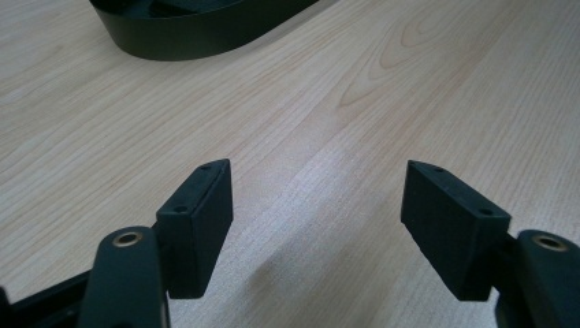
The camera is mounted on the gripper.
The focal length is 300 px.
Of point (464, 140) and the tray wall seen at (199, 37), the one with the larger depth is the tray wall seen at (199, 37).
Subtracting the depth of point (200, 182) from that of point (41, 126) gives 3.8 inches.
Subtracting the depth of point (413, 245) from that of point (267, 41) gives 4.0 inches.
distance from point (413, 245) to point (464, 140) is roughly 2.6 inches
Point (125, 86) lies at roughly 7.8 inches from the camera.
